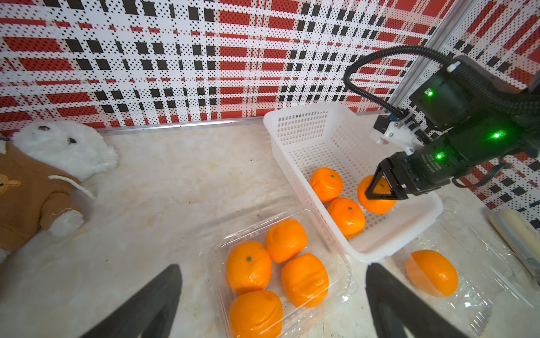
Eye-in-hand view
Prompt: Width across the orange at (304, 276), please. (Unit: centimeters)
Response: 7.2 cm

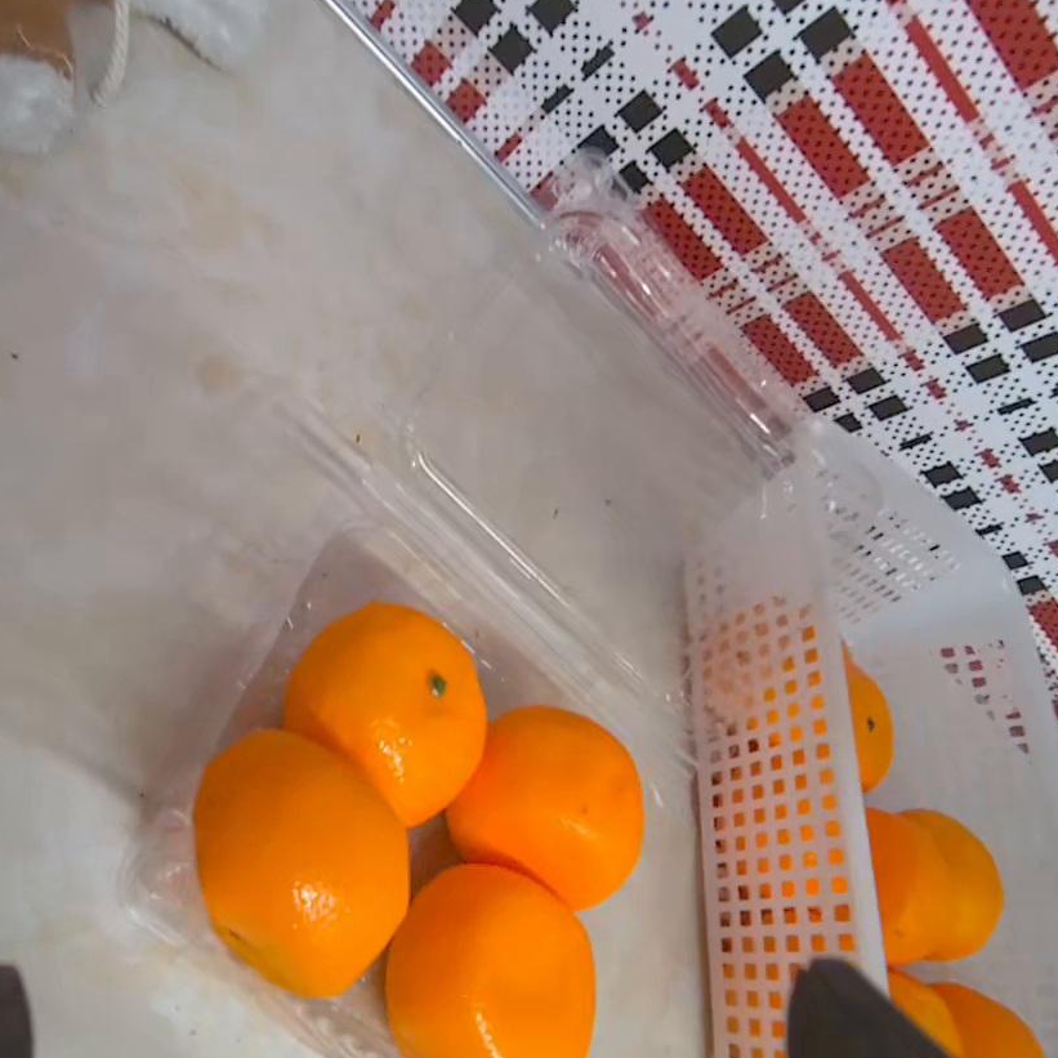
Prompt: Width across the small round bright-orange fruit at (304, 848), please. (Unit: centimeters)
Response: 7.1 cm

